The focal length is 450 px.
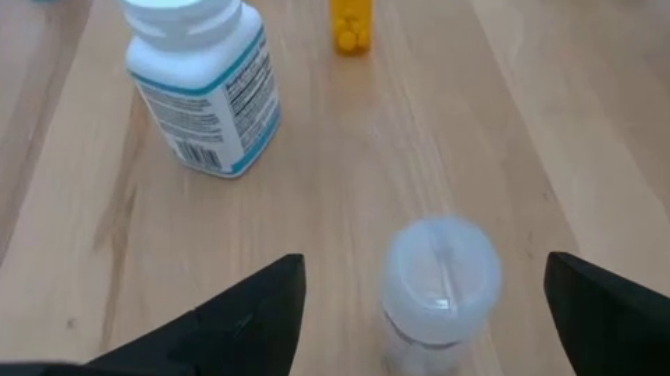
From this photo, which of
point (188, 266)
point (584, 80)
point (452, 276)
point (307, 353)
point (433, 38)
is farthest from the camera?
point (433, 38)

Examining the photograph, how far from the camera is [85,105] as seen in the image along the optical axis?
245mm

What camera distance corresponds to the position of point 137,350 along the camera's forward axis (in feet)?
0.21

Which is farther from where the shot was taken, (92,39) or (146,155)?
(92,39)

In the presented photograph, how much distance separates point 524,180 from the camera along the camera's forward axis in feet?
0.67

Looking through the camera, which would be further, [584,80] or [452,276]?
[584,80]

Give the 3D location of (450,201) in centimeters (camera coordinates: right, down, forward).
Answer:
(5.2, 0.6, 19.9)

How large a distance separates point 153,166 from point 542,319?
0.18m

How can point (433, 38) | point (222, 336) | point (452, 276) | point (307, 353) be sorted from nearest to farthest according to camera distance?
point (222, 336) → point (452, 276) → point (307, 353) → point (433, 38)

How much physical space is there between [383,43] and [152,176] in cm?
14.5

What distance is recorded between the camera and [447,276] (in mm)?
119

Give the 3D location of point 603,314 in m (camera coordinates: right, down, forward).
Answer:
(0.049, 0.023, 0.078)

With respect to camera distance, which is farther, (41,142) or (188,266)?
(41,142)

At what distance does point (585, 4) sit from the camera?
0.908ft

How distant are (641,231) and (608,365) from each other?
137 mm

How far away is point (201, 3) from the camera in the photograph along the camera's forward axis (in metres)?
0.16

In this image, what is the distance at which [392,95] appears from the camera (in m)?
0.24

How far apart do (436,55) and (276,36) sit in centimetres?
9.4

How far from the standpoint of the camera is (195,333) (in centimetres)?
6.8

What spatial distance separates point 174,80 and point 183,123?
0.073ft

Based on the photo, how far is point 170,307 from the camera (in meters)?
0.18

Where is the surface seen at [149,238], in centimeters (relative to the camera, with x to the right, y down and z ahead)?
(-7.7, 2.1, 19.7)

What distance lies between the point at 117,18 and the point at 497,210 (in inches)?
9.80
